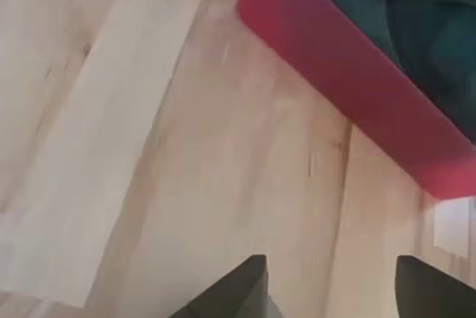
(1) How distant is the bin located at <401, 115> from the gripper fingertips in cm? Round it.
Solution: Looks like 21 cm.
